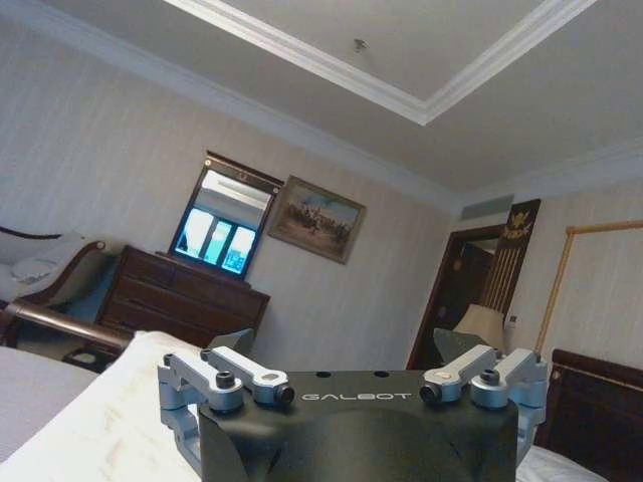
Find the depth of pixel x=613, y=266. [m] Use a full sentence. From the viewpoint of this photo, pixel x=613, y=266 is 2.20 m away.
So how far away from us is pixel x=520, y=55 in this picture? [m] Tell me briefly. The distance between the lens and pixel x=520, y=55 is 2.01 m.
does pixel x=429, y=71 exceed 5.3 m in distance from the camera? no
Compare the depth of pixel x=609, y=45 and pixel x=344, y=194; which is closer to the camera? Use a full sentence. Comparing how far pixel x=609, y=45 and pixel x=344, y=194 are from the camera, the nearer is pixel x=609, y=45.
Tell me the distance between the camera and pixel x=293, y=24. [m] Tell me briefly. The range from the camera to pixel x=293, y=24 is 2.57 m.
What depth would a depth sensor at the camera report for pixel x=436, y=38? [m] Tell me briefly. Judging by eye, pixel x=436, y=38 is 2.27 m from the camera.
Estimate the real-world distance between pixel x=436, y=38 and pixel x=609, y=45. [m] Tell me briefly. The estimated distance from pixel x=609, y=45 to pixel x=436, y=38 is 0.85 m.
